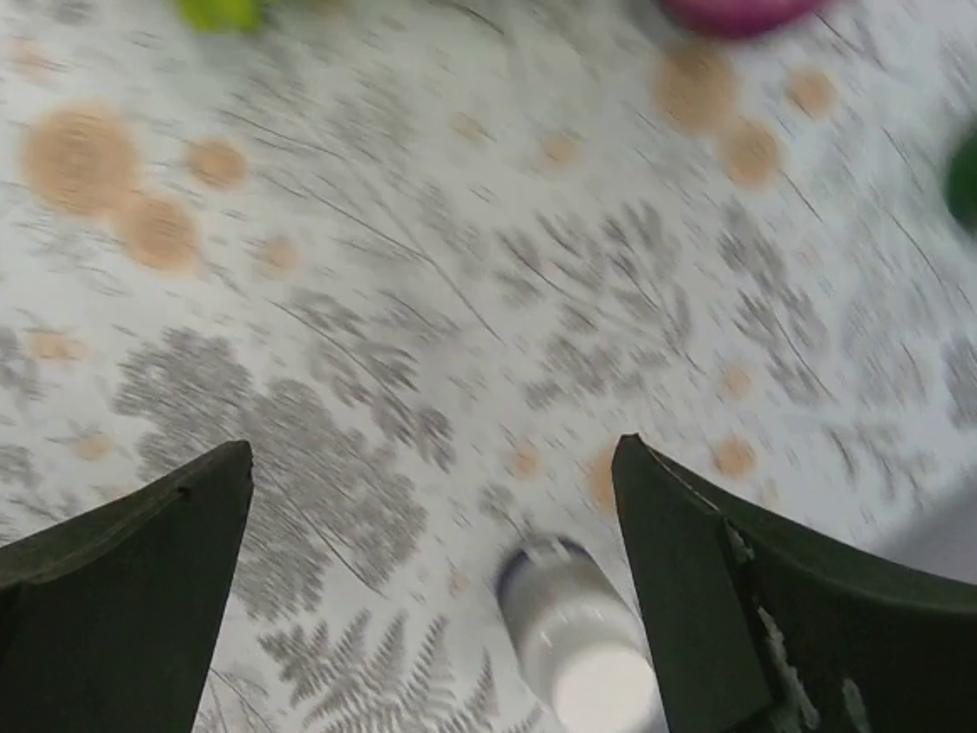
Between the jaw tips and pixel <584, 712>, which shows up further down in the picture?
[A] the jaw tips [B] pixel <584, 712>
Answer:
[B]
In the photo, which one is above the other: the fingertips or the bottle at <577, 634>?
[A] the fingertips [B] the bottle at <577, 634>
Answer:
[A]
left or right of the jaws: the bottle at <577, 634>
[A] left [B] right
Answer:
[B]
